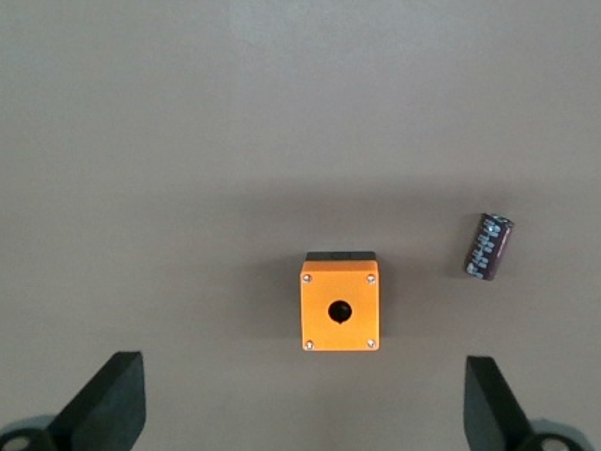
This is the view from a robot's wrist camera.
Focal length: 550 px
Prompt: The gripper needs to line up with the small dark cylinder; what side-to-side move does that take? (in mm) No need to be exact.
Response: Right by 151 mm

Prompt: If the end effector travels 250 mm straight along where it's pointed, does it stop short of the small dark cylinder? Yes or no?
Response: Yes

